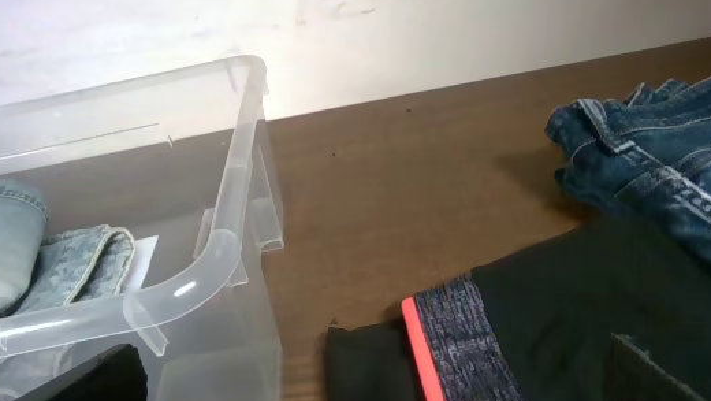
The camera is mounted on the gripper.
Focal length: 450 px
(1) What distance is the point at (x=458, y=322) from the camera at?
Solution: 9.5 inches.
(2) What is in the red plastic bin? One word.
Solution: Denim, but the bin is clear.
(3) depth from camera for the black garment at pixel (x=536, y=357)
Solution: 8.5 inches.
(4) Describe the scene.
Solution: A clear plastic bin holding light blue denim stands on a brown wooden surface against a white wall. To its right lie black fabric with a grey and coral band, and some crumpled dark blue denim. Dark gripper tips show at the lower edges of the view.
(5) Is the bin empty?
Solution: No, it holds clothing.
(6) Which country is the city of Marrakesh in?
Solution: Marrakesh is in Morocco.
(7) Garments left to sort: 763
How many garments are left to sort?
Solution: 763 garments
